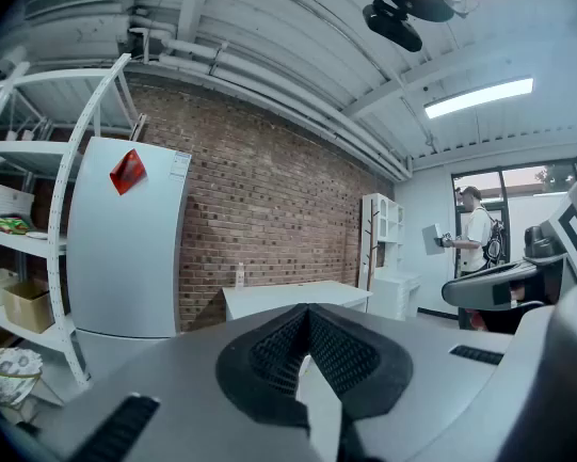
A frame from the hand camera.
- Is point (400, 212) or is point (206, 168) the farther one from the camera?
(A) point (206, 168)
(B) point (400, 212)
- B
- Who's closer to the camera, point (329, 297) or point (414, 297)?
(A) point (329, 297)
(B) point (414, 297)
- A
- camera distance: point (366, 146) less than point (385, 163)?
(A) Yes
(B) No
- A
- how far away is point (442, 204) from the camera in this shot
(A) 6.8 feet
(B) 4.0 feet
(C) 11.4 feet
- A
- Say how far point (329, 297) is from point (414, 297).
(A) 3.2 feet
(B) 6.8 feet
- B
